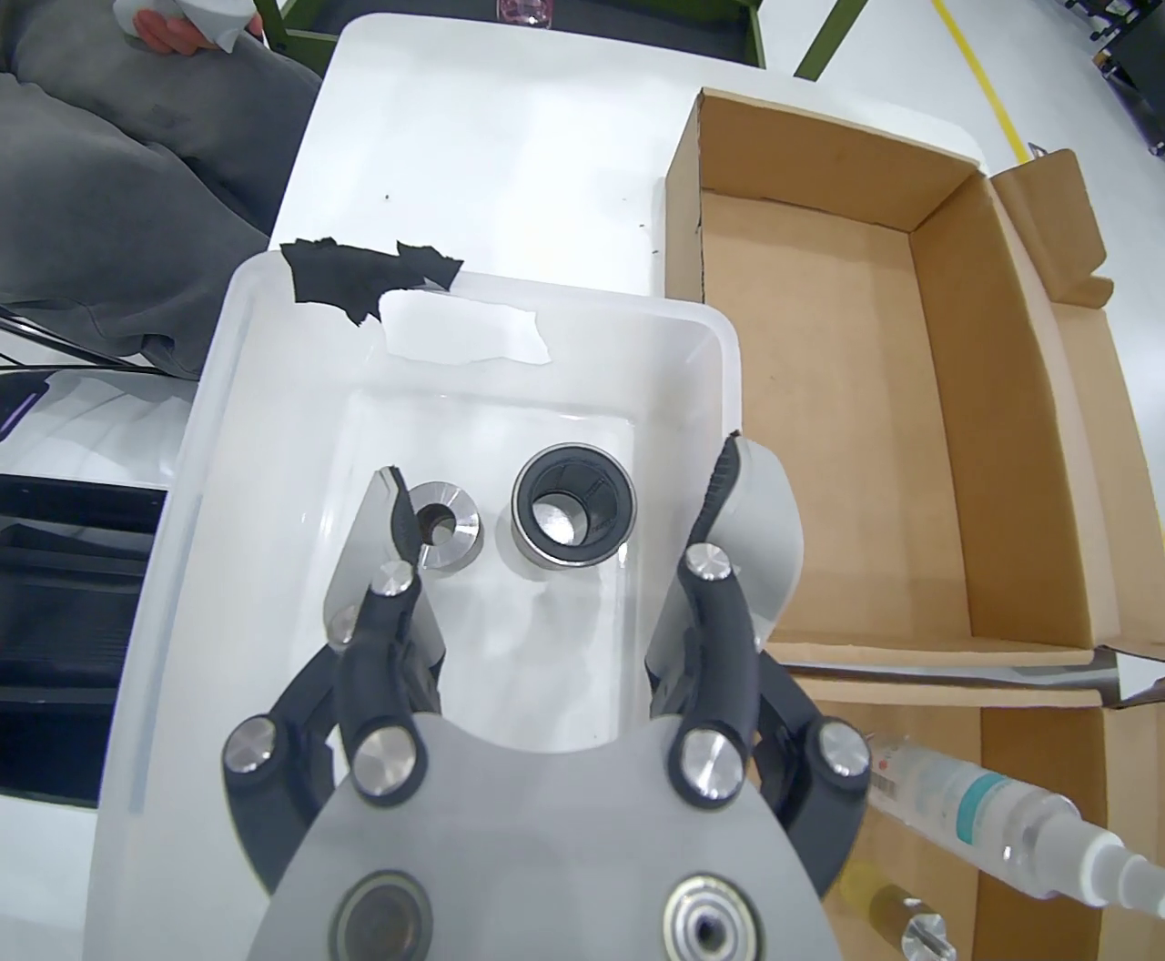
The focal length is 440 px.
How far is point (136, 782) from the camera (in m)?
0.115
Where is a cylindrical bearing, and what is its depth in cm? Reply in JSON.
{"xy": [572, 519], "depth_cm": 24.1}
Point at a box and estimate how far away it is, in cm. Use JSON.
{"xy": [912, 359], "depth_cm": 30.0}
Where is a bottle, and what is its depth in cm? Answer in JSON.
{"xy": [1001, 805], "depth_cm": 15.1}
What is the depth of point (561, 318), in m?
0.183
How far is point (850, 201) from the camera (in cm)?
31.1
